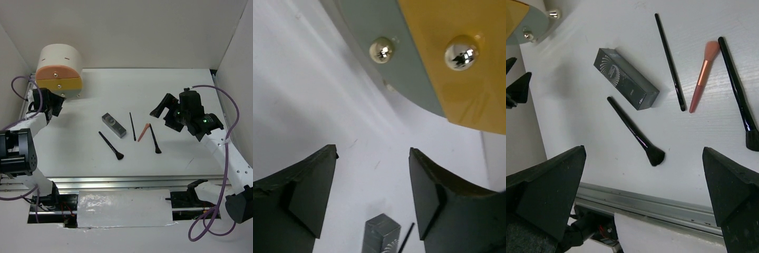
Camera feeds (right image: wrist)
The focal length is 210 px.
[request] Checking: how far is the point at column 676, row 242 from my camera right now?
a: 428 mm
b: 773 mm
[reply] a
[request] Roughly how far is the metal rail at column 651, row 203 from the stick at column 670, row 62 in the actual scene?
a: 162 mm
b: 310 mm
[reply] b
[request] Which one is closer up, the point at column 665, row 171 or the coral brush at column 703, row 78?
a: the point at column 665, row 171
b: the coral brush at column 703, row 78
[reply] b
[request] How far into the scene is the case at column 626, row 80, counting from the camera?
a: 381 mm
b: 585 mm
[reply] a
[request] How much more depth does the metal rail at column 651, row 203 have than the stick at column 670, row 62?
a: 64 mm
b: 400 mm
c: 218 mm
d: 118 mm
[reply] d
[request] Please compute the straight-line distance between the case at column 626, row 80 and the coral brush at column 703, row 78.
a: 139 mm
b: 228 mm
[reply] a
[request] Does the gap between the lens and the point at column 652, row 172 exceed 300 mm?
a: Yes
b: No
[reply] a
